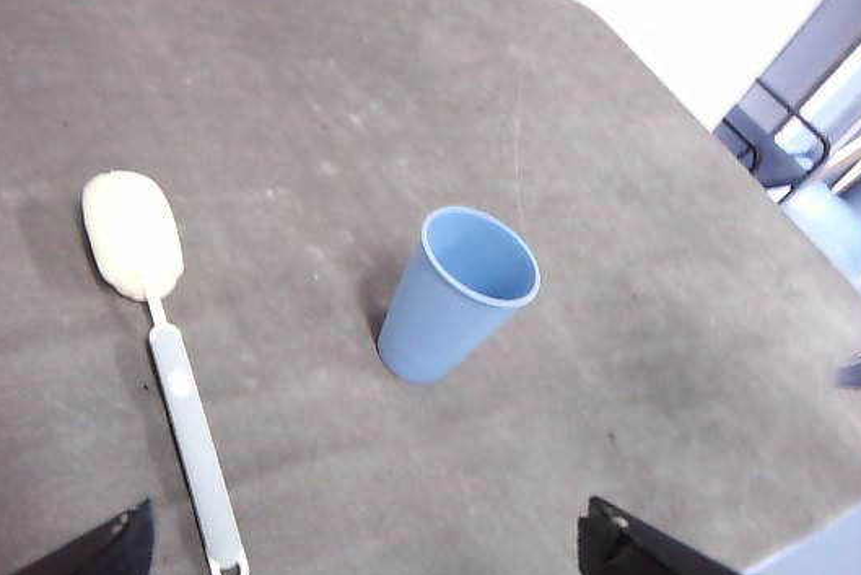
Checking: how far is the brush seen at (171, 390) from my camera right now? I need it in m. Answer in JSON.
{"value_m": 0.430}
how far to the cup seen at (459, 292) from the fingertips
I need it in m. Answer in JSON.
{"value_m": 0.310}
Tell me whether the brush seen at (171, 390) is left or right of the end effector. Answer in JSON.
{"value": "left"}
